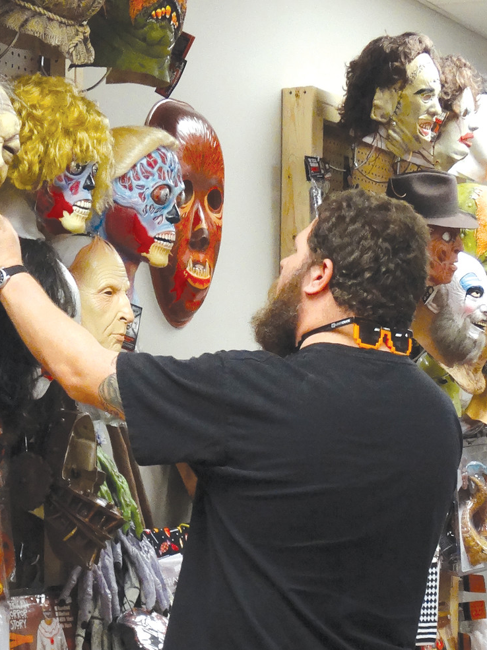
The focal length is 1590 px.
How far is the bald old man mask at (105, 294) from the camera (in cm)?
296.5
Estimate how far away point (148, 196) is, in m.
3.109
